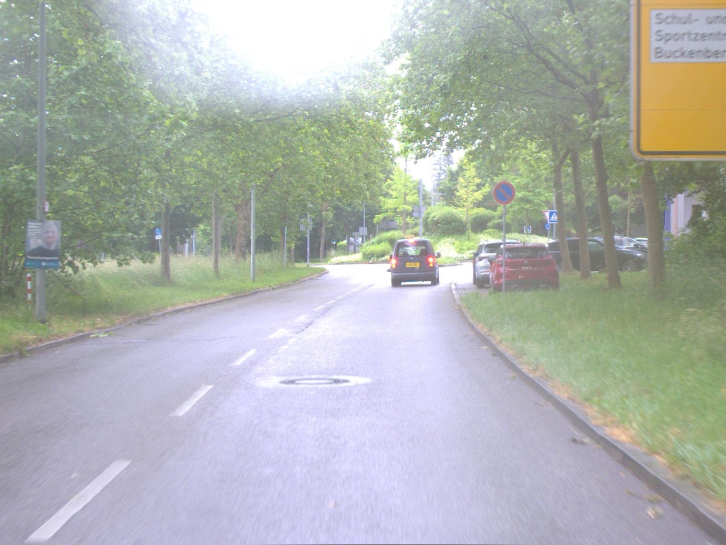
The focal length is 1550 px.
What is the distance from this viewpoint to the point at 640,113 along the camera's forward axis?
1511 cm

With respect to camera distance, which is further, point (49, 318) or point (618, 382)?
point (49, 318)

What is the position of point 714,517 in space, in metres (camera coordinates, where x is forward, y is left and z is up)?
(8.30, -1.88, -1.30)

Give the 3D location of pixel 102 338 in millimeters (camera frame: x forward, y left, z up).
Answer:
(26648, 4452, -1115)

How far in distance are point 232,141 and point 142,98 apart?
743 inches

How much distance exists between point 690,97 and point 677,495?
265 inches

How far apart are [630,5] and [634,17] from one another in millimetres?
149

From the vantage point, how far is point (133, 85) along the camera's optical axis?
37.2 metres

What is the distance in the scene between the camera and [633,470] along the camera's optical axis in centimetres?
1052

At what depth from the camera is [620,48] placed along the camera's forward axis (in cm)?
1519

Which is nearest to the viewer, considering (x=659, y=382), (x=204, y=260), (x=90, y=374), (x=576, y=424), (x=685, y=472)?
(x=685, y=472)

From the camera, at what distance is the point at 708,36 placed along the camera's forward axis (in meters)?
15.0

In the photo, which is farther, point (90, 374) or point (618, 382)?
point (90, 374)

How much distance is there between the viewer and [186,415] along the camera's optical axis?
46.0ft

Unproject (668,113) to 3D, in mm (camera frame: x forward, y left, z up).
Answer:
(15025, -2958, 1528)

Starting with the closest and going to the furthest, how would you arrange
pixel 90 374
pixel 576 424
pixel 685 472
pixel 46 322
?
pixel 685 472 → pixel 576 424 → pixel 90 374 → pixel 46 322

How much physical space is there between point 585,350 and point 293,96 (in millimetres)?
34143

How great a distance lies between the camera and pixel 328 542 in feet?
26.2

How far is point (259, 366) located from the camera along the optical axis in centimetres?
1929

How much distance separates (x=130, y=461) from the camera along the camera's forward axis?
1094 centimetres

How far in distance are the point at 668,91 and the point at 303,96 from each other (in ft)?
121

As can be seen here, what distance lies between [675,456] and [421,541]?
2.71 metres

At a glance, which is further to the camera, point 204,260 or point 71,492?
point 204,260
